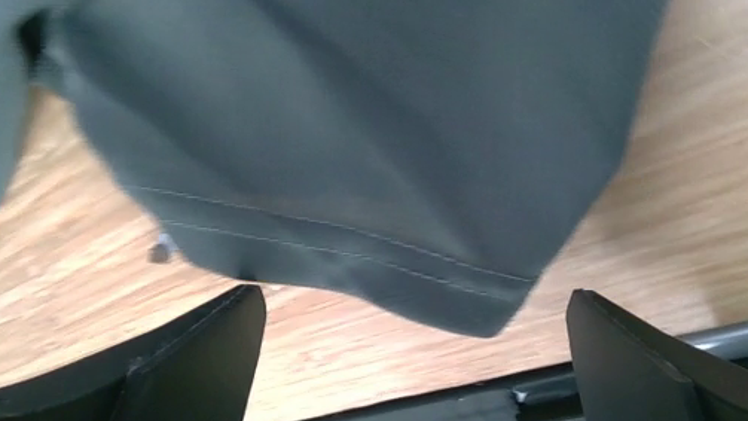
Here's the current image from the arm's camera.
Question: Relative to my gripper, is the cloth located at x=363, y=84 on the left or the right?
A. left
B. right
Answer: A.

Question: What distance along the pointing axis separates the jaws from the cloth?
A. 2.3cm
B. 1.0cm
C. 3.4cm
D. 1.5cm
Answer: C.

